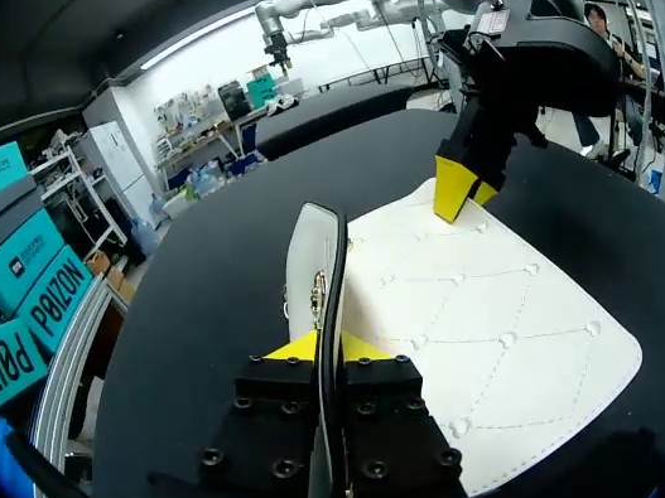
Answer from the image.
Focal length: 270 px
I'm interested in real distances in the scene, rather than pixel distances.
Pixel (x=345, y=17) lies at a distance from pixel (x=220, y=83) of about 3.16 m.
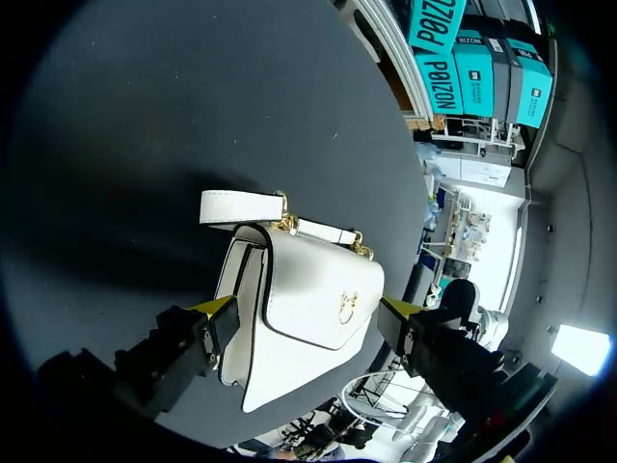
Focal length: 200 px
Pixel (x=361, y=177) lies at a distance from pixel (x=198, y=182) of about 0.21 m.
